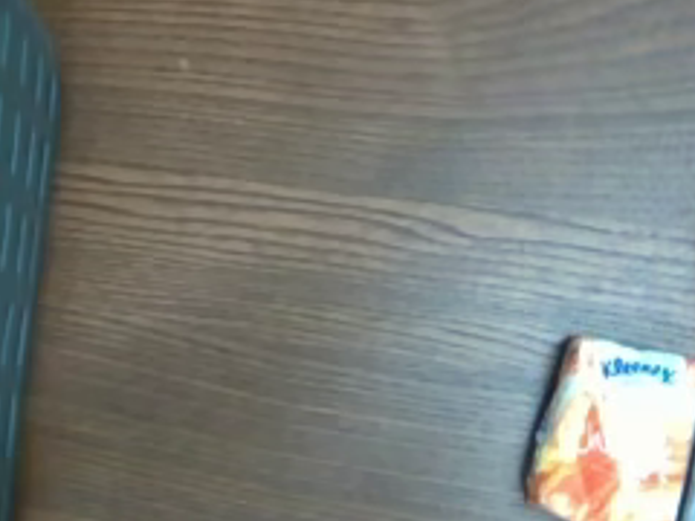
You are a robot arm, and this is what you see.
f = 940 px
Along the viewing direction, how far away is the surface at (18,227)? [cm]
About 39.1 cm.
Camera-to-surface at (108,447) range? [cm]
The depth is 42.9 cm.
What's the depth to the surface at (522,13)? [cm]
Maybe 44.8 cm.
